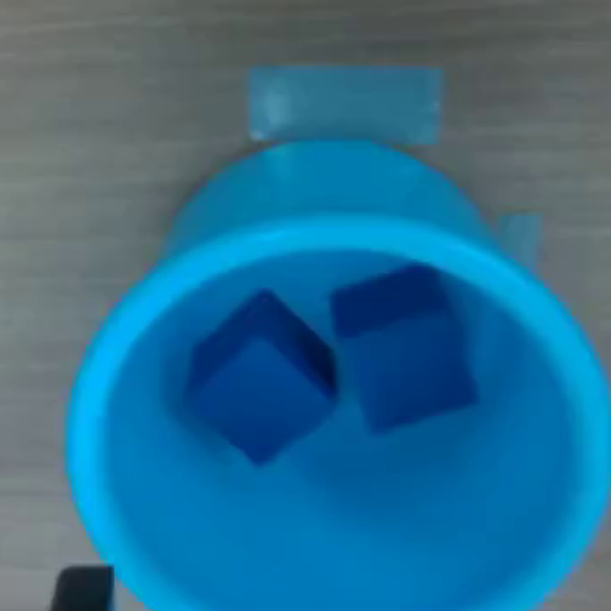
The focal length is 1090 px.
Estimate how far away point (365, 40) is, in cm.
24.5
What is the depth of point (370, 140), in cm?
25.4
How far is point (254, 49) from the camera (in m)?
0.25
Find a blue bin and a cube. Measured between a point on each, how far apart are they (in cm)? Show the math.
Blue bin: pixel (424, 533), depth ≈ 23.8 cm
Cube: pixel (261, 376), depth ≈ 25.2 cm
Gap in the image plane ≈ 4.7 cm
Depth gap = 25.2 - 23.8 = 1.4 cm
Distance = sqrt(gap in the image plane^2 + depth gap^2) = sqrt(4.7^2 + 1.4^2) = 4.9 cm
